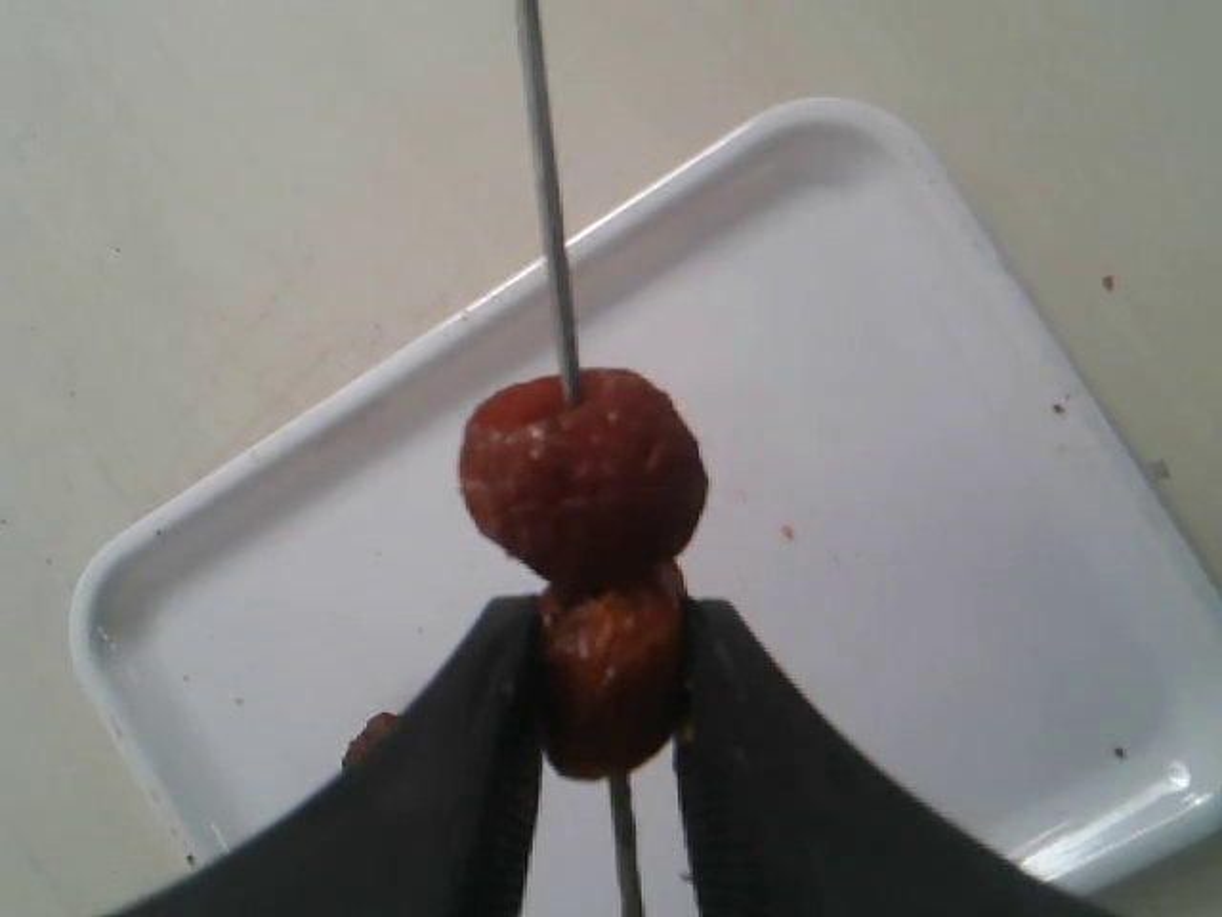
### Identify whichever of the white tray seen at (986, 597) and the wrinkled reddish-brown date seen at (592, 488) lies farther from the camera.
the white tray

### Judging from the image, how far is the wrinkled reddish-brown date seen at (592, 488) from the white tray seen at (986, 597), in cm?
about 16.0 cm

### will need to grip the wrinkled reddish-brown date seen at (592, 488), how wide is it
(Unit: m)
about 0.026 m

